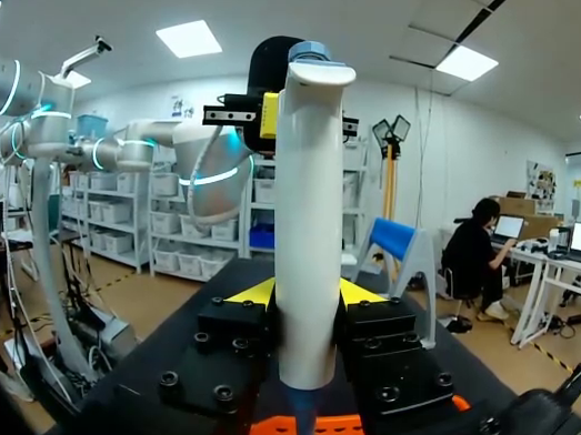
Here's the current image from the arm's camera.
- Work out which of point (258, 27) and point (474, 28) is closer to the camera.
- Point (474, 28)
- So how far away from us is point (251, 118) in this picture?
- 0.6 feet
- From point (134, 286), how far is point (258, 27)?
- 9.6 feet
- Say the depth of point (176, 260).
- 7.8 feet
- Quick check: how far is point (474, 28) from point (449, 299)?
- 9.1 feet
- What is the true 3D distance from point (258, 168) to point (251, 118)?
- 8.0 feet
